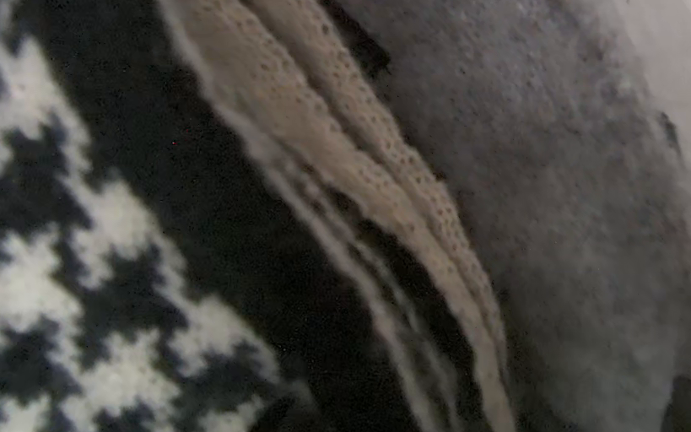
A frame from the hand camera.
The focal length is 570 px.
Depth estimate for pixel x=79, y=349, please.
approx. 12.1 cm

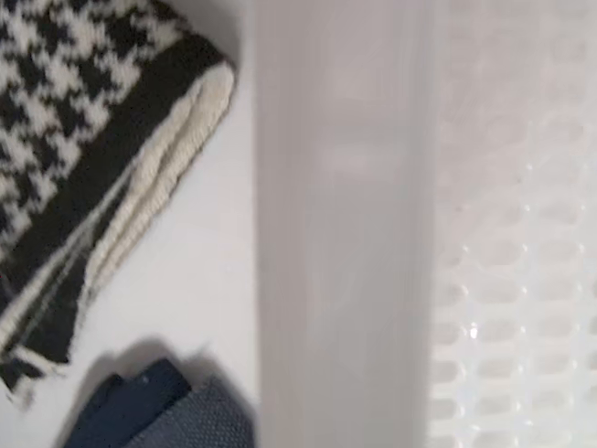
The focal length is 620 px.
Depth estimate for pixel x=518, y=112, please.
approx. 16.2 cm

